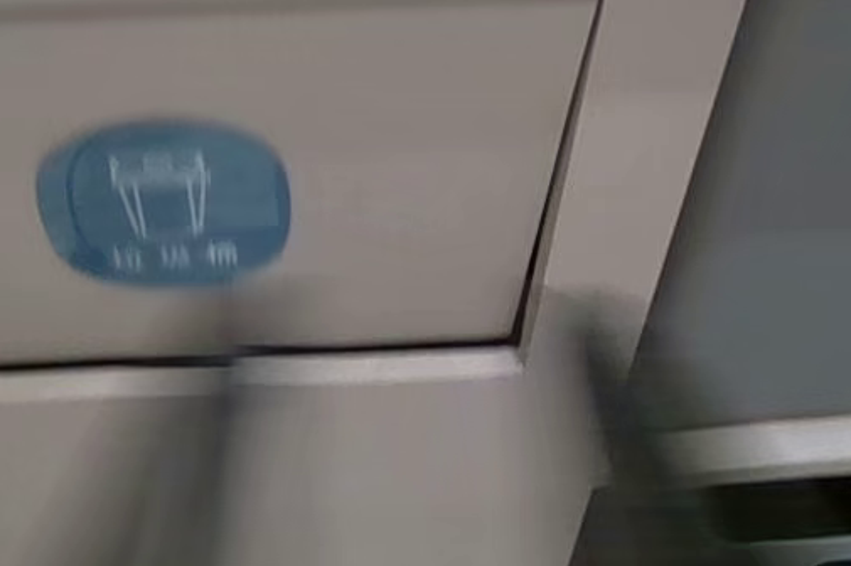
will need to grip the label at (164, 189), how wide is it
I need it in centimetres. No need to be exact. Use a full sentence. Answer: The label at (164, 189) is roughly 10 centimetres across.
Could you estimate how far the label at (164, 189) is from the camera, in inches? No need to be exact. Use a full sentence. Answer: The range from the camera to the label at (164, 189) is 17 inches.
